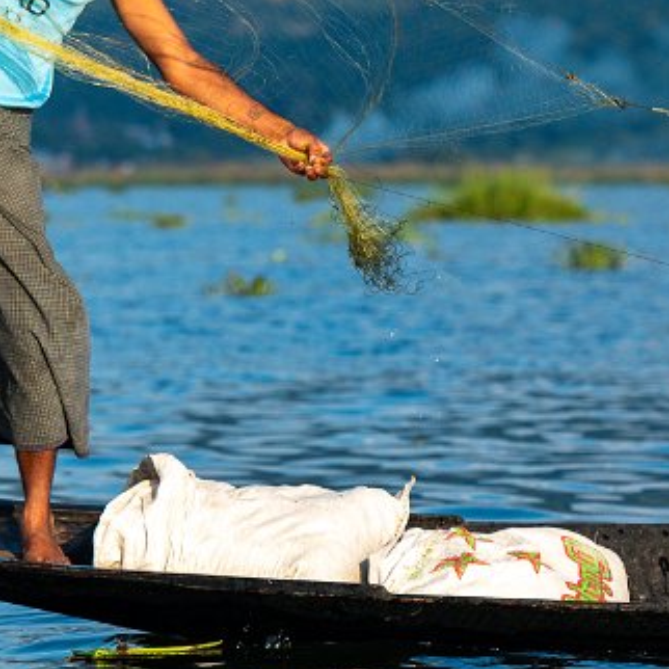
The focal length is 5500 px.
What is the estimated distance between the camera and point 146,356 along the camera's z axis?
121 feet

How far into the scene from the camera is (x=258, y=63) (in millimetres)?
16816

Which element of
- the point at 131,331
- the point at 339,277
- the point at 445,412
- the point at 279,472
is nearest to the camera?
the point at 279,472

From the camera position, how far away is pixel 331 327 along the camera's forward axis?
42.5m

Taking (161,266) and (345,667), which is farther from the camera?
(161,266)

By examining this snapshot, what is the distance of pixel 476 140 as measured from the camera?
58.3 ft

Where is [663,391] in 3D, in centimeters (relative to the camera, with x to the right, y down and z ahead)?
(198, 34, 3307)

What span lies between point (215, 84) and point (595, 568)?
1.96 m

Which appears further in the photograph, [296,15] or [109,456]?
[109,456]

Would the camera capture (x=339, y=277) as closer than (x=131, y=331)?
No

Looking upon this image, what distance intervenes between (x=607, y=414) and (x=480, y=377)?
4299 mm

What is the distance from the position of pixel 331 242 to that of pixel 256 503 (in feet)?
183

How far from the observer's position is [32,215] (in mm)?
15314

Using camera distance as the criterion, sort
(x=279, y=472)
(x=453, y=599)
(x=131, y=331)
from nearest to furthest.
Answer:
(x=453, y=599) → (x=279, y=472) → (x=131, y=331)

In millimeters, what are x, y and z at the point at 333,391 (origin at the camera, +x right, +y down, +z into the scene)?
(-6, 337, 32512)

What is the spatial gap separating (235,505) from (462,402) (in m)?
15.3

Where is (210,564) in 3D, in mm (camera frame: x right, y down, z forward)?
(-353, 655, 15719)

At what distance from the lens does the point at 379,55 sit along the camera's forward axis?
55.3 ft

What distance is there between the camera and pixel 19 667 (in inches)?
620

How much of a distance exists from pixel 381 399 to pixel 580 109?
50.7 ft

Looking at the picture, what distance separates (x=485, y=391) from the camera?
32587 mm

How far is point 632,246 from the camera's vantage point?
7337 cm

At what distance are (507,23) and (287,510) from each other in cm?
163
